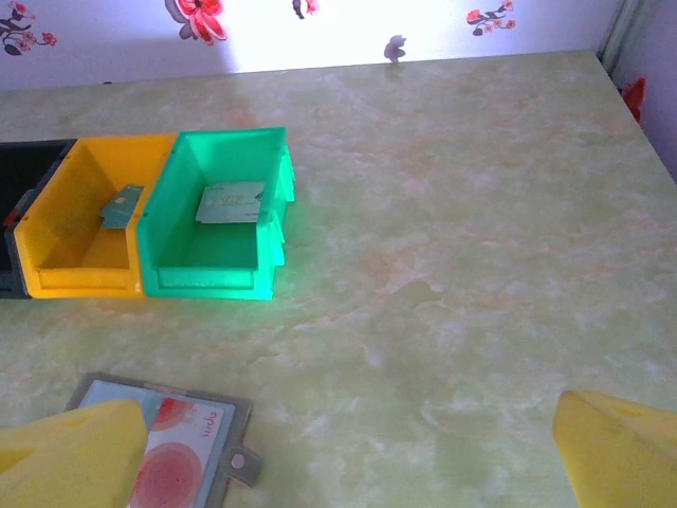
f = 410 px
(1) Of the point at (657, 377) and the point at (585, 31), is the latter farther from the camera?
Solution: Yes.
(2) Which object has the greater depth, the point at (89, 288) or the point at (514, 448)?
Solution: The point at (89, 288).
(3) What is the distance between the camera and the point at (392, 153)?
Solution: 51.3 cm.
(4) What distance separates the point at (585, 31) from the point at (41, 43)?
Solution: 83.2 cm.
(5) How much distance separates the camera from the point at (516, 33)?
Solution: 59.9 cm.
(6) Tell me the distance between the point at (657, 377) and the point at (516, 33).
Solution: 50.4 cm.
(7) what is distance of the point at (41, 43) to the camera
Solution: 64.7 cm.
